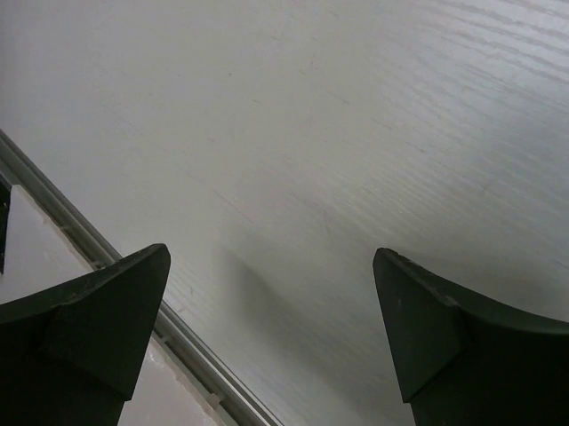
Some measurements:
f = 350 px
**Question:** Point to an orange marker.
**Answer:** I can't spot any orange marker.

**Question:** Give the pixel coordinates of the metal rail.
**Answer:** (x=186, y=343)

